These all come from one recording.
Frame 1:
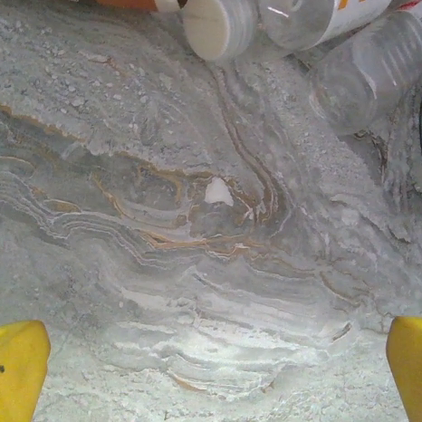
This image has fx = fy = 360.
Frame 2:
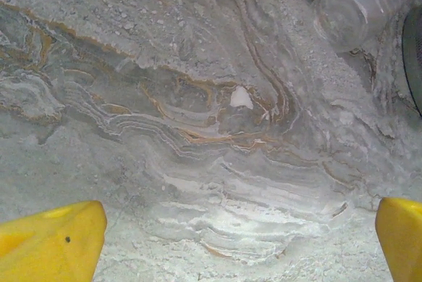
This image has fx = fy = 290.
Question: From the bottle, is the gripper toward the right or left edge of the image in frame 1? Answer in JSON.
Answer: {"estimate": "left"}

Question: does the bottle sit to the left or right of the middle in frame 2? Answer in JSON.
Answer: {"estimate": "right"}

